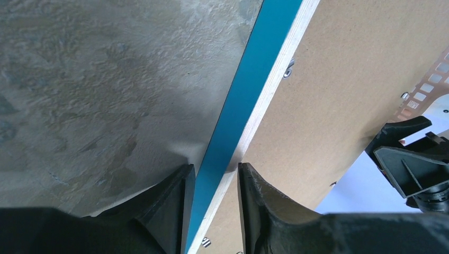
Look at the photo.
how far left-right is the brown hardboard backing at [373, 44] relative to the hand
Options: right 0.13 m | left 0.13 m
right 0.13 m
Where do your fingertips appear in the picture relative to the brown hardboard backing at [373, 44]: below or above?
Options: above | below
below
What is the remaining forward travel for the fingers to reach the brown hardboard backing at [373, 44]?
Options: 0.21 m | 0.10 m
0.10 m
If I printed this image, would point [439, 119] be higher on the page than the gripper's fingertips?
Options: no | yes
yes
